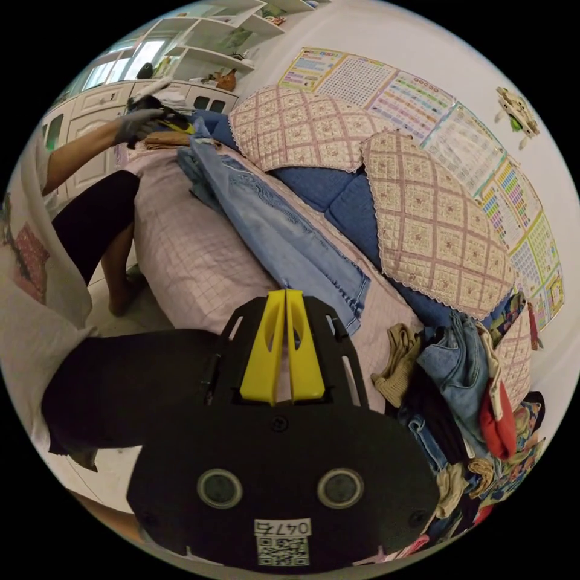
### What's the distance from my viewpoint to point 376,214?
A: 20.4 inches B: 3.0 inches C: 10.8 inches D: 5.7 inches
A: 20.4 inches

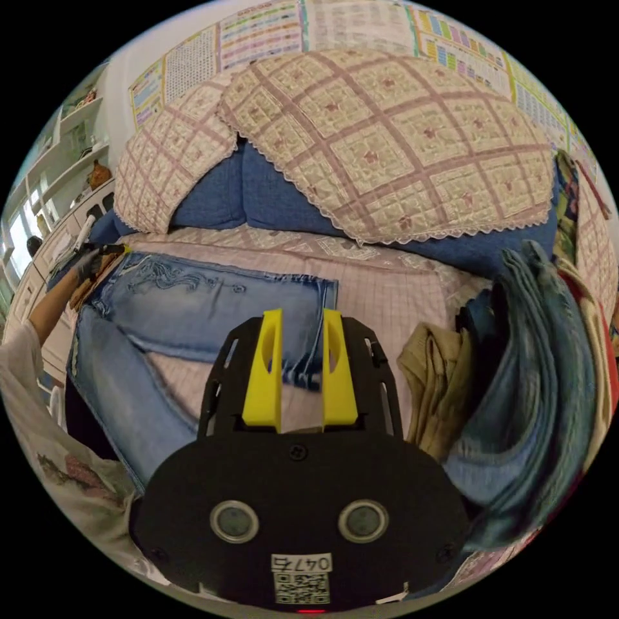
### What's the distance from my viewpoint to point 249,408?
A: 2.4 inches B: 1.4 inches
A: 2.4 inches

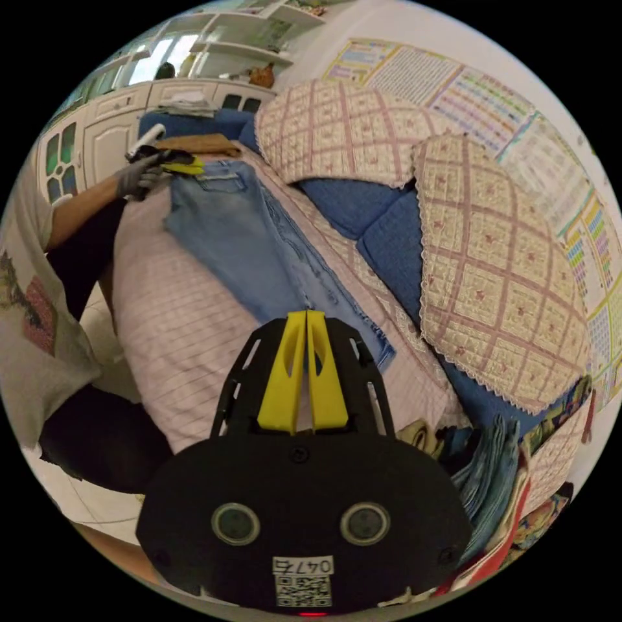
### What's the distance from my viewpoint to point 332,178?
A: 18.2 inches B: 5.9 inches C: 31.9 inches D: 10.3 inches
A: 18.2 inches

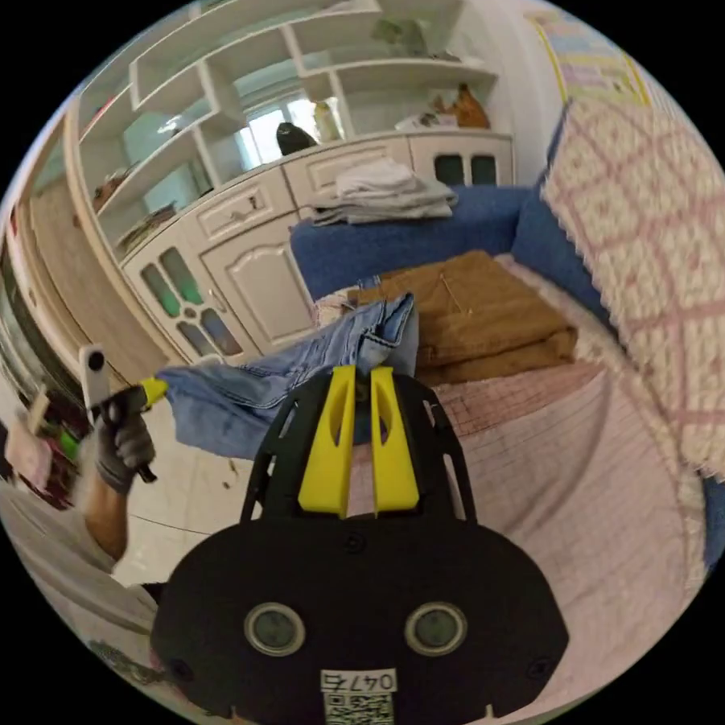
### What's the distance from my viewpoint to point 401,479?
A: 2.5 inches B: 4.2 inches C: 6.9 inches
A: 2.5 inches

